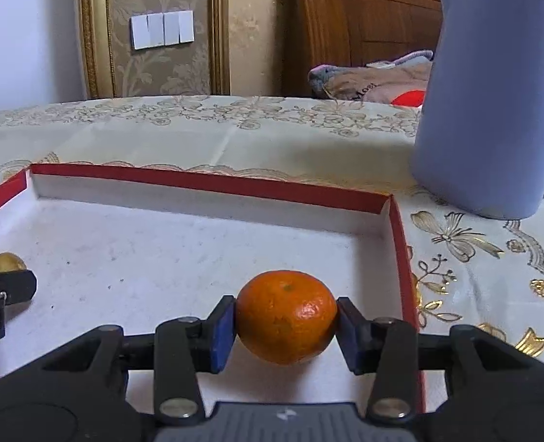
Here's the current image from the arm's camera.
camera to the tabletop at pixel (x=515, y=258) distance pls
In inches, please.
about 9.1 in
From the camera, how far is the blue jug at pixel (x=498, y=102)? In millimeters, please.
about 242 mm
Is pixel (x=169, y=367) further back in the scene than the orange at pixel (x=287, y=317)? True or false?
false
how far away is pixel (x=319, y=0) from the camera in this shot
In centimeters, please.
about 99.2 cm
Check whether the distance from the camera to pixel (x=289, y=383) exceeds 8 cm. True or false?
true
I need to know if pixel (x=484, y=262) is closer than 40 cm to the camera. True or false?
true
